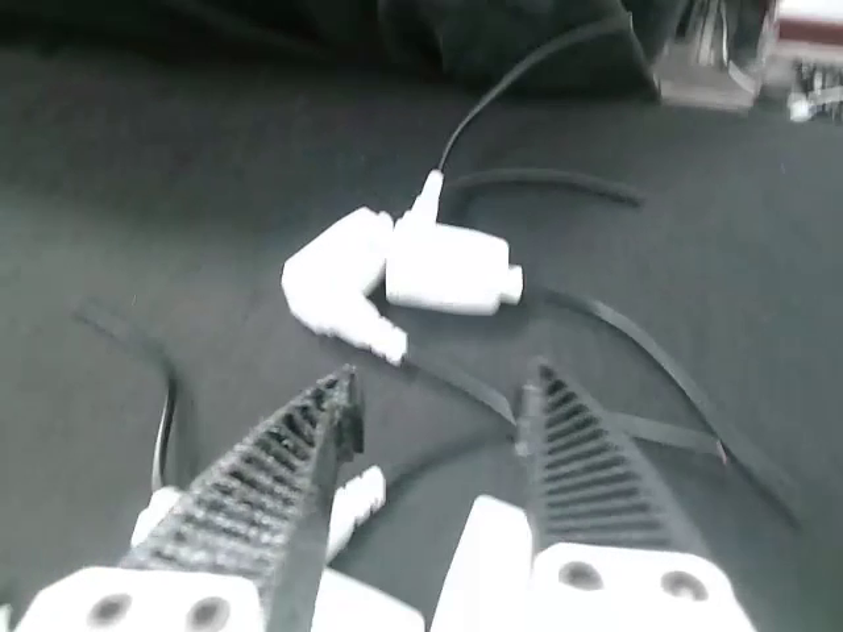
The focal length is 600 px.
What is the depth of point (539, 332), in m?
0.25
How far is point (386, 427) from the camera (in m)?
0.24
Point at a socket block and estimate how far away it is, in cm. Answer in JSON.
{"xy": [448, 282], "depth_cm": 25.1}
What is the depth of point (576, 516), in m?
0.09
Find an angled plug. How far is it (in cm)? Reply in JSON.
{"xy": [331, 294], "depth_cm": 24.8}
